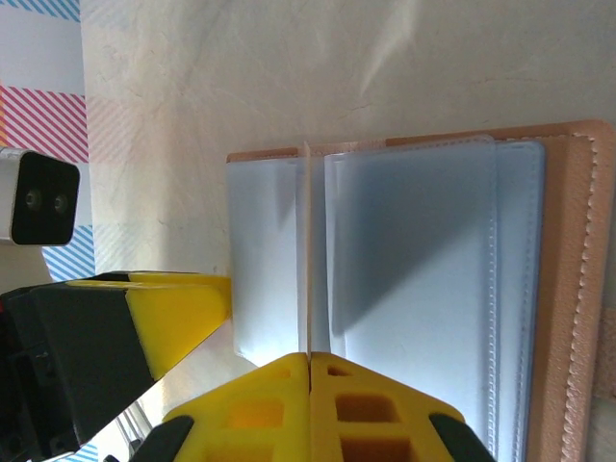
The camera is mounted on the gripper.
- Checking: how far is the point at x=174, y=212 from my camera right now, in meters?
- 0.267m
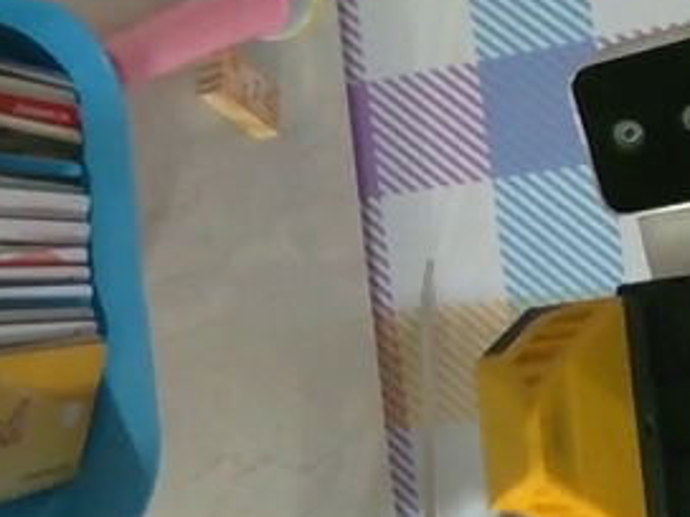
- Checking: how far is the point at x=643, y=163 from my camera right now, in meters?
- 0.249m
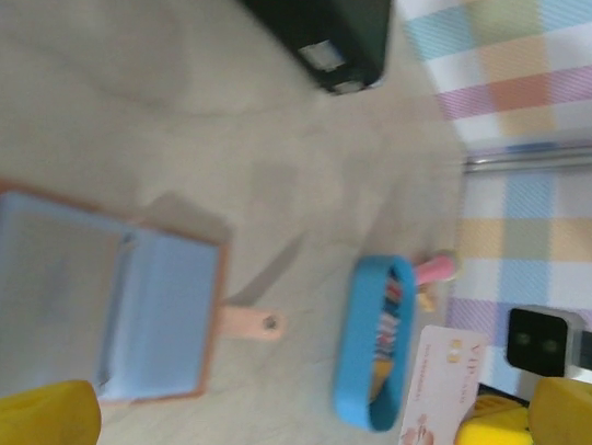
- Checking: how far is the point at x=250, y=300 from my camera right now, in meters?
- 0.336m
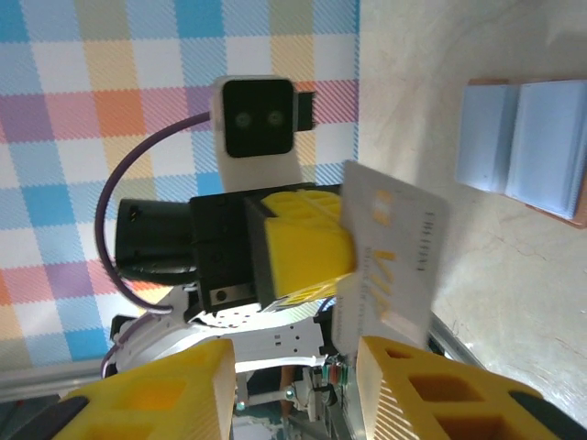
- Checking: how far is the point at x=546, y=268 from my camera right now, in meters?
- 0.303m
